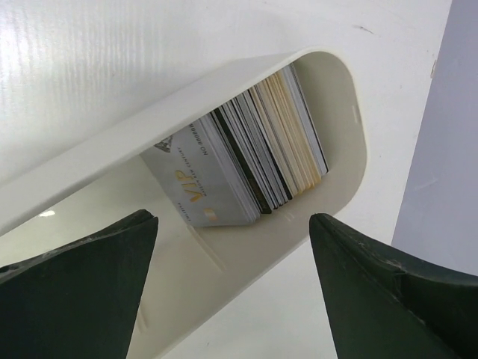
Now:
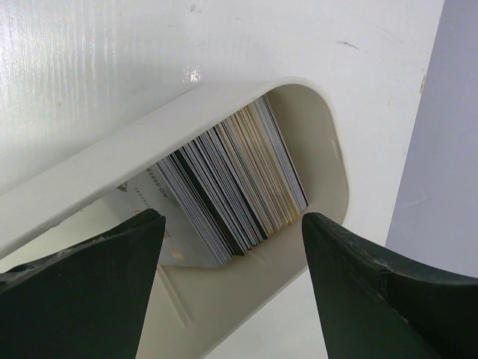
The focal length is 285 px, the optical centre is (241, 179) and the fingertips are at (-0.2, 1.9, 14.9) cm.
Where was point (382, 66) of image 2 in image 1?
[394, 51]
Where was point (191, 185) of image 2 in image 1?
[228, 145]
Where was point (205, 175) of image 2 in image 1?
[241, 135]
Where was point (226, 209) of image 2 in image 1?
[258, 168]
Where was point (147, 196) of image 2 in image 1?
[188, 155]
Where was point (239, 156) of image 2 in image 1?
[269, 118]
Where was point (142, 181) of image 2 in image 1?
[185, 140]
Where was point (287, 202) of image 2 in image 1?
[310, 165]
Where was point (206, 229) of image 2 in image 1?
[239, 186]
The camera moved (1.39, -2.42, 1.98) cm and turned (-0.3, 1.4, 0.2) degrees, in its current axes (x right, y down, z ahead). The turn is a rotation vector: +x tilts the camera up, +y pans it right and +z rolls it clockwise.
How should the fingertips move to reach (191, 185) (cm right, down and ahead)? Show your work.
Same point in image 1: (228, 145)
Lens distortion: small
With the camera's turn undone = (228, 145) rotated by (0.3, -1.4, -0.2) degrees = (221, 143)
Parallax in y = 143 - 185 = -42 px
Pixels from centre = 143 - 179 = -36 px
Depth = (focal length * move down - pixels from centre * move ahead) / parallax = (285 * (-2.42) - (-36) * 1.98) / (-42) = (-689.7 - (-71.28)) / (-42) = -618.42 / (-42) = 14.7 cm
Right of the camera = (x - centre x) * depth / focal length = (191 - 241) * 14.7 / 285 = -2.6 cm
Down from the camera = (y - centre y) * depth / focal length = (185 - 179) * 14.7 / 285 = 0.3 cm
From the fingertips = (right, down, depth) - fingertips = (-2.6, 0.3, 14.7) - (-0.2, 1.9, 14.9) = (-2.4, -1.6, -0.2) cm
Between the fingers? maybe
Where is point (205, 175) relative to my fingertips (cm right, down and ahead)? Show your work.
Same point in image 1: (241, 135)
Lens distortion: small
With the camera's turn undone = (241, 135) rotated by (0.3, -1.4, -0.2) degrees = (234, 133)
Parallax in y = 133 - 175 = -42 px
Pixels from centre = 133 - 179 = -46 px
Depth = (focal length * move down - pixels from centre * move ahead) / parallax = (285 * (-2.42) - (-46) * 1.98) / (-42) = (-689.7 - (-91.08)) / (-42) = -598.62 / (-42) = 14.3 cm
Right of the camera = (x - centre x) * depth / focal length = (205 - 241) * 14.3 / 285 = -1.8 cm
Down from the camera = (y - centre y) * depth / focal length = (175 - 179) * 14.3 / 285 = -0.2 cm
From the fingertips = (right, down, depth) - fingertips = (-1.8, -0.2, 14.3) - (-0.2, 1.9, 14.9) = (-1.6, -2.1, -0.6) cm
Between the fingers? no
